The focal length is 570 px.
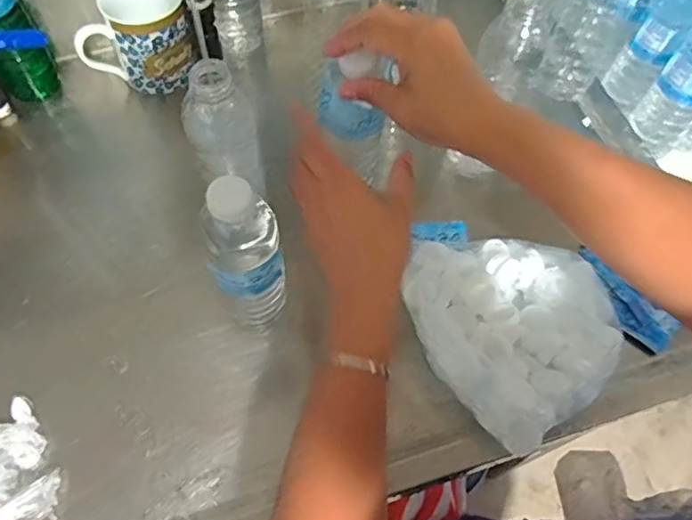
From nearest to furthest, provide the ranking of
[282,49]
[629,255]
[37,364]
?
[629,255]
[37,364]
[282,49]

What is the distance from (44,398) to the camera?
1.675 ft

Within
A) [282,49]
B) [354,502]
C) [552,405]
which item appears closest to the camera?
[354,502]

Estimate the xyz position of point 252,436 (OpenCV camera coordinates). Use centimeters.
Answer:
(-8.6, 16.3, 51.5)

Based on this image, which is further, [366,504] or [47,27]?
[47,27]

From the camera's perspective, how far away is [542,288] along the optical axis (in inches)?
20.60

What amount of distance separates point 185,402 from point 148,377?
0.142 feet

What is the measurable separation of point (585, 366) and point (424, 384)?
0.486ft

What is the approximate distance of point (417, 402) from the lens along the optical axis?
0.549 metres

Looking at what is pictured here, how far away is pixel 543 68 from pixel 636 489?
1.119m

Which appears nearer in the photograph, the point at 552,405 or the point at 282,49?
the point at 552,405

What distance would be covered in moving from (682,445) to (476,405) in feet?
3.945

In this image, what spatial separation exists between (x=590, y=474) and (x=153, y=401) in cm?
38.1

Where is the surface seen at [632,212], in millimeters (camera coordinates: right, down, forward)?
(186, -30, 379)

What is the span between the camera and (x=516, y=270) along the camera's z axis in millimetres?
541

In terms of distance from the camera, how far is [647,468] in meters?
1.384

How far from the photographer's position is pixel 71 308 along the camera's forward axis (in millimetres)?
591

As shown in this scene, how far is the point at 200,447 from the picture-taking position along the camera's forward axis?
50.5 centimetres

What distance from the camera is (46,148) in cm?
72.9

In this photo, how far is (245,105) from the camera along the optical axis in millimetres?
463

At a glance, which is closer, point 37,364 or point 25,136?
point 37,364

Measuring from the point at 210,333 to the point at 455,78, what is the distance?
1.046 feet

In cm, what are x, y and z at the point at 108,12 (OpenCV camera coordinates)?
(-25.2, -26.2, 61.6)
